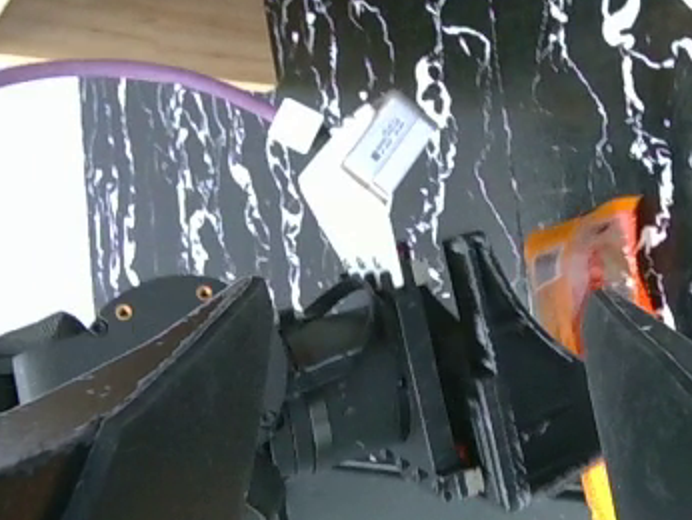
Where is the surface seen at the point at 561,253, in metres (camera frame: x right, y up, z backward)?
(0.101, 0.003, -0.359)

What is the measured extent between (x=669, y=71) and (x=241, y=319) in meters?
0.27

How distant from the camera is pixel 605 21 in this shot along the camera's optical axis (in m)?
0.35

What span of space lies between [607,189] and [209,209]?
0.38 m

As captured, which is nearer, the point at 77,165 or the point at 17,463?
the point at 17,463

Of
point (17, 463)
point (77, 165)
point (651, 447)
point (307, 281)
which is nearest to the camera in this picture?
point (17, 463)

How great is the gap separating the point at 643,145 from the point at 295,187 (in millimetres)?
276

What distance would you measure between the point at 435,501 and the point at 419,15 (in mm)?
285

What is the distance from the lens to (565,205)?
38.0cm

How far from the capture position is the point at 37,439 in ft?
0.27

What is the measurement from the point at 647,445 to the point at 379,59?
0.41 metres

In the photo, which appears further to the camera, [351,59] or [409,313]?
[351,59]

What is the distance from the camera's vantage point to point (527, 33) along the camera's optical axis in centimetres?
39.1

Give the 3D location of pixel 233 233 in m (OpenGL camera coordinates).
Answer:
(-0.088, 0.022, -0.632)

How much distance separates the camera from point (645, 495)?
0.10m

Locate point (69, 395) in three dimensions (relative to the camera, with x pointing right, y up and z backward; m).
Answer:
(-0.032, -0.016, -0.098)

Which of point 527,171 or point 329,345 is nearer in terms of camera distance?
point 329,345

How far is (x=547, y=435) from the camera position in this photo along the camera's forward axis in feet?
0.94

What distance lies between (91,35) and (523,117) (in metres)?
0.28

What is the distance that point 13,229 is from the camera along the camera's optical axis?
87.2 cm

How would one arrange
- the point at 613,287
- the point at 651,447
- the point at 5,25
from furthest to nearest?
1. the point at 5,25
2. the point at 613,287
3. the point at 651,447

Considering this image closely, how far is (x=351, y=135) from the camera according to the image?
0.996ft

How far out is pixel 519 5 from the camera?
39.4 cm
